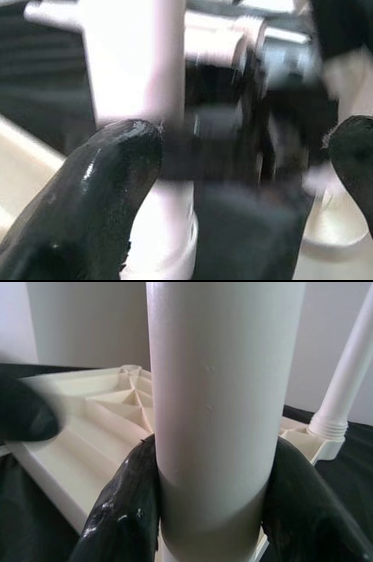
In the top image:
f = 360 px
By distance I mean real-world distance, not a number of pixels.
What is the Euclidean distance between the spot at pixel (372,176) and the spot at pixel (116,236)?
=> 6cm
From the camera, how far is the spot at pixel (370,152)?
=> 8cm
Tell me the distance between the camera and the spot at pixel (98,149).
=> 8cm
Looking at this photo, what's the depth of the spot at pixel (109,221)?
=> 7cm
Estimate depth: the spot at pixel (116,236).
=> 7cm
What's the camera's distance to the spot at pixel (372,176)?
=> 8cm
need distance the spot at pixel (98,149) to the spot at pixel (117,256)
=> 2cm
